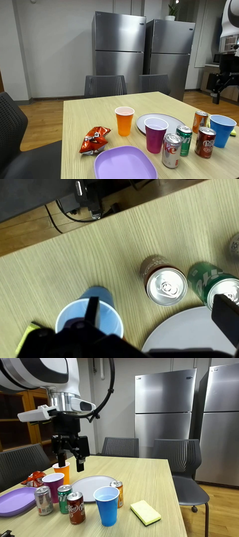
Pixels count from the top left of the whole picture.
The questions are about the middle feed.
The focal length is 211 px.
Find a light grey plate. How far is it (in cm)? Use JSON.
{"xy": [186, 331], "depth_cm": 40.9}
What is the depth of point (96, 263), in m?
0.385
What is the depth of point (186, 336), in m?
0.412
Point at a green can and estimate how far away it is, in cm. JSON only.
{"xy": [200, 277], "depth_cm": 32.4}
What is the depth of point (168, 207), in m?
0.355
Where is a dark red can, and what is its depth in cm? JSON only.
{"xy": [166, 287], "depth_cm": 27.6}
